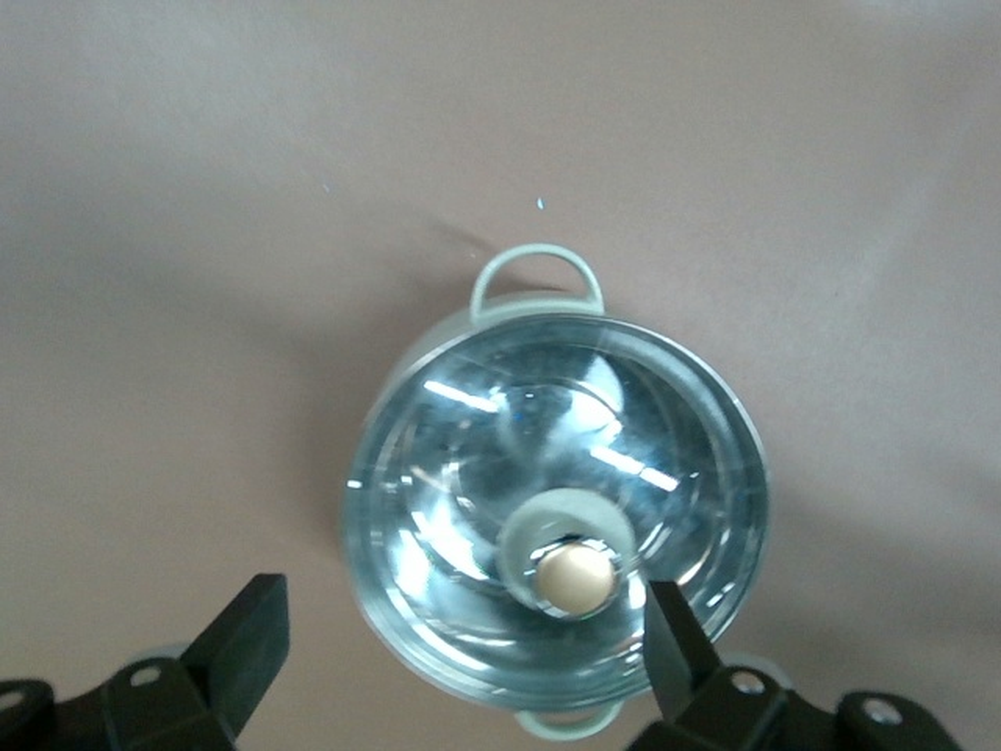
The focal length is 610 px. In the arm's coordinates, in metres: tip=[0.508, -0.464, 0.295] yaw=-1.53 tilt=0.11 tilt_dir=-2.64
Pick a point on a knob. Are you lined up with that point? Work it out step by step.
Knob: pixel (577, 576)
Spot straight below the gripper: (472, 393)
Error right in the picture ~ 0.047 m
Error up in the picture ~ -0.049 m
Picture right, in the arm's axes = (cos(yaw), sin(yaw)) = (cos(-1.53), sin(-1.53)) = (0.041, -0.999)
Picture up, in the arm's axes = (-sin(yaw), cos(yaw)) = (0.999, 0.041)
Move = error right * picture right + error up * picture up = 0.047 * (0.041, -0.999) + (-0.049) * (0.999, 0.041) = (-0.047, -0.049) m
Target = tip + move = (0.508, -0.464) + (-0.047, -0.049) = (0.461, -0.513) m
Distance to move = sqrt((-0.047)**2 + (-0.049)**2) = 0.068 m
Lined up (within 0.02 m)? 0.068 >= 0.02, so no
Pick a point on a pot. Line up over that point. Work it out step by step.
Pot: pixel (468, 471)
Spot straight below the gripper: (472, 393)
Error right in the picture ~ -0.005 m
Error up in the picture ~ -0.050 m
Picture right, in the arm's axes = (cos(yaw), sin(yaw)) = (cos(-1.53), sin(-1.53)) = (0.041, -0.999)
Picture up, in the arm's axes = (-sin(yaw), cos(yaw)) = (0.999, 0.041)
Move = error right * picture right + error up * picture up = -0.005 * (0.041, -0.999) + (-0.050) * (0.999, 0.041) = (-0.050, 0.003) m
Target = tip + move = (0.508, -0.464) + (-0.050, 0.003) = (0.458, -0.461) m
Distance to move = sqrt((-0.050)**2 + 0.003**2) = 0.050 m
Lined up to begin with (within 0.02 m)? 0.050 >= 0.02, so no
